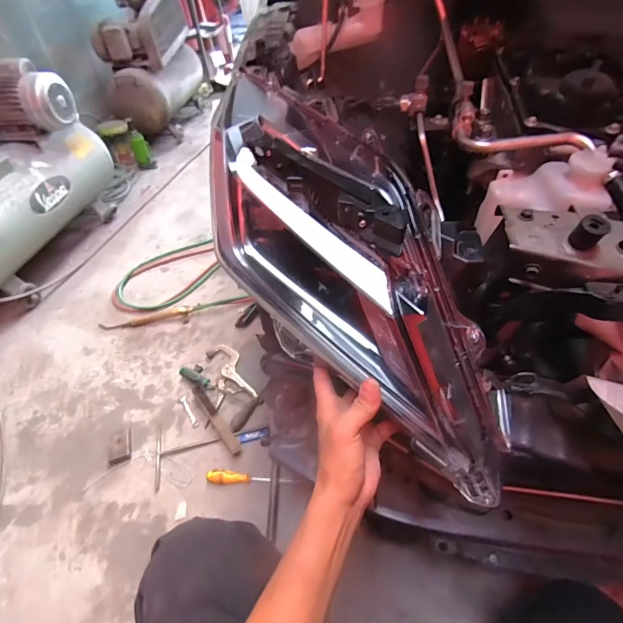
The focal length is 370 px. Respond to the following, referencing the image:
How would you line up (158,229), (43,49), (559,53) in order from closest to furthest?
1. (559,53)
2. (158,229)
3. (43,49)

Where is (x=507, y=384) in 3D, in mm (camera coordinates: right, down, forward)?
(211, 78, 402)

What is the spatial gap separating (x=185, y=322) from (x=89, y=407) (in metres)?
0.381

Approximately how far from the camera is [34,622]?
75.0cm

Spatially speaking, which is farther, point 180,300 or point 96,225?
point 96,225

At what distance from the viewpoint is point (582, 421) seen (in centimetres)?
42.0

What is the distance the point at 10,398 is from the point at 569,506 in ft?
4.659

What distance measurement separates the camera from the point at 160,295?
139.7 centimetres

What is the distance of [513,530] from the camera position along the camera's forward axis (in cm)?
61.9

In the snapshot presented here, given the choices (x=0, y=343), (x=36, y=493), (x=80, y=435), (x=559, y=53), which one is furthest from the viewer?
(x=0, y=343)

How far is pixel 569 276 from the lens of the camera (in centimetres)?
33.5

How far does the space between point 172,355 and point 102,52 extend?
1.901 m

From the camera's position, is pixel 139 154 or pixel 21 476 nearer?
pixel 21 476

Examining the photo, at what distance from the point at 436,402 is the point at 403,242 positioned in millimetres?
154

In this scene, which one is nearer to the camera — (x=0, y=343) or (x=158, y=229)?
(x=0, y=343)

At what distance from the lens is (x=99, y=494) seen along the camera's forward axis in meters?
0.913

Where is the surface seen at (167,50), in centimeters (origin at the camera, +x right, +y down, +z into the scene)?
(-83.1, -150.9, 216.2)

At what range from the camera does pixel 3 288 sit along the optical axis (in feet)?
4.210

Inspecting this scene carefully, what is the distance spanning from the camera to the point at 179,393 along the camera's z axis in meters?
1.096

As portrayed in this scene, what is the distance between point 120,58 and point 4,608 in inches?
93.64

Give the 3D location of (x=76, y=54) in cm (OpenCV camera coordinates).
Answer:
(-133.0, -145.3, 211.8)

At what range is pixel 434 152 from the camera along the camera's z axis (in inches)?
24.27

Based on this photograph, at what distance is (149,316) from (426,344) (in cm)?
119.9
